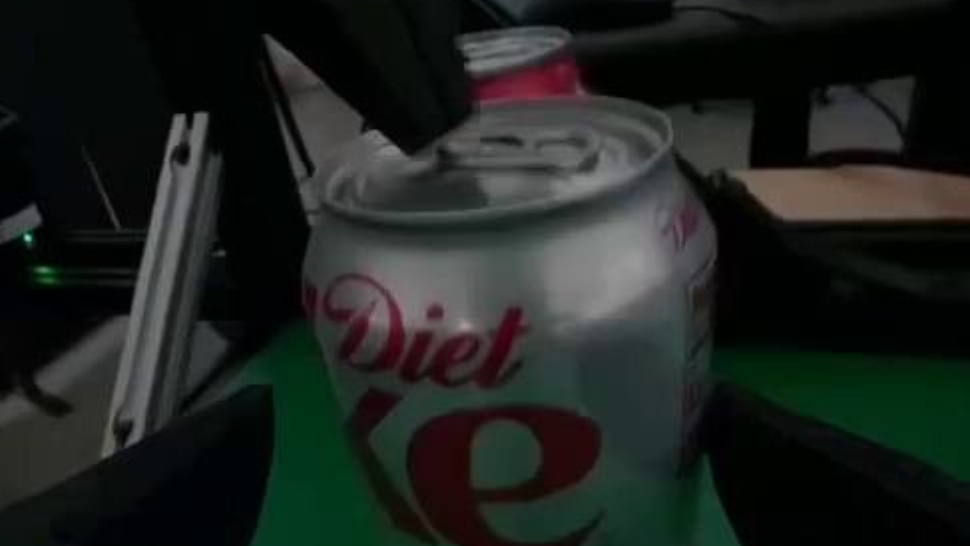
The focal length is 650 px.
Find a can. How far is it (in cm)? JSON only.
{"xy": [506, 287], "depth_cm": 7.9}
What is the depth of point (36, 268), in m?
0.41
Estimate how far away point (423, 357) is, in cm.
8.2
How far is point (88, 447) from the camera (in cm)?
167.8
